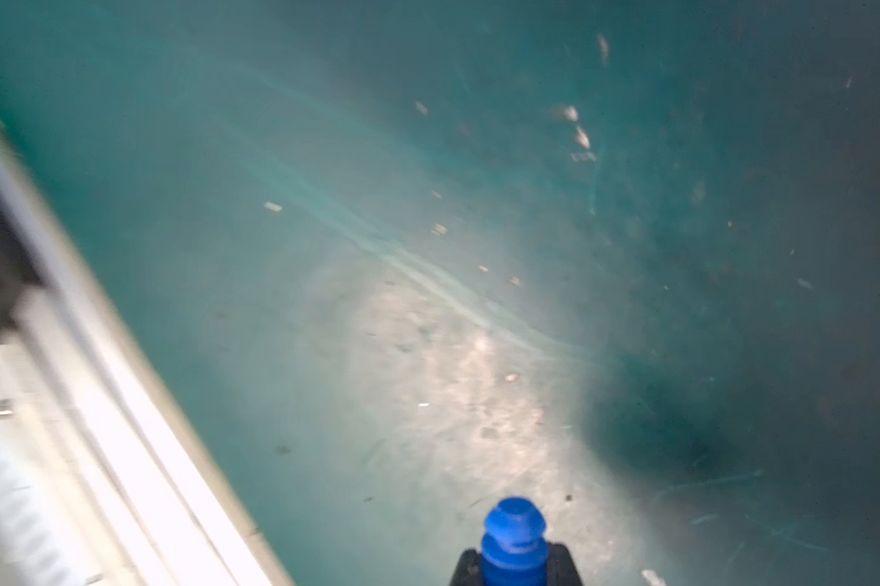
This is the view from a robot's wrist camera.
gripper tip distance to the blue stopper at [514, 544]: 1.6cm
